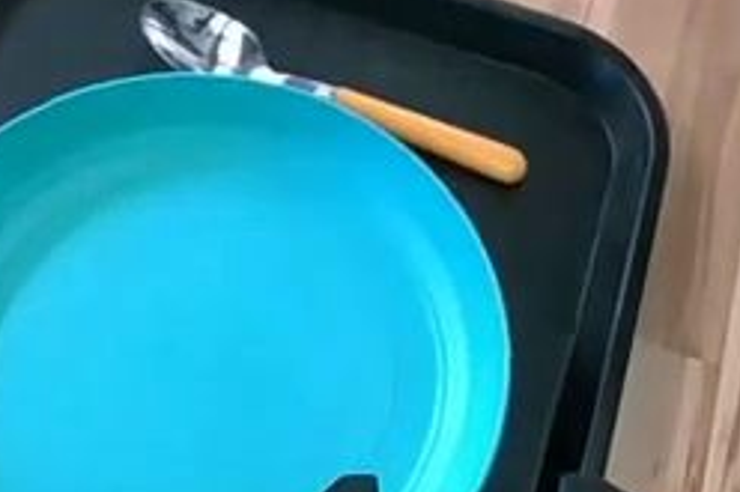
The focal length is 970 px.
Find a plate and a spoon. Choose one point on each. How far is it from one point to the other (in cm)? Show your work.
Plate: pixel (183, 329), depth ≈ 41.3 cm
Spoon: pixel (201, 37), depth ≈ 45.9 cm
Offset across the image ≈ 14.0 cm
Depth offset = 45.9 - 41.3 = 4.6 cm
Total distance = √(offset across the image² + depth offset²) = √(14.0² + 4.6²) = 14.7 cm
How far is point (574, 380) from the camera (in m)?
0.428
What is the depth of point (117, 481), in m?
0.385
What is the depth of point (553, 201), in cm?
46.7
